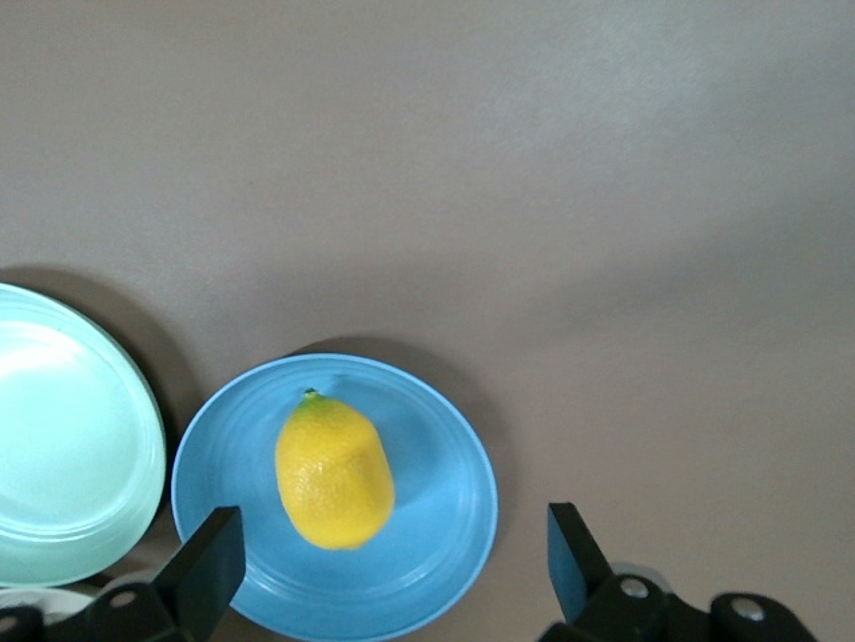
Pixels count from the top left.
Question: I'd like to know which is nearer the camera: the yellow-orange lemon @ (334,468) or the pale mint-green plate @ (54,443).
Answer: The yellow-orange lemon.

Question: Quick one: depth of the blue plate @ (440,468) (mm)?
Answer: 321 millimeters.

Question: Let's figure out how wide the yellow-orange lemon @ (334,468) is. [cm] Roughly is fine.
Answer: 7 centimeters.

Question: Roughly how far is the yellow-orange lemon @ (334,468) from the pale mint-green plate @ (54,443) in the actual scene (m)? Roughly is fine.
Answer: 0.19 meters.

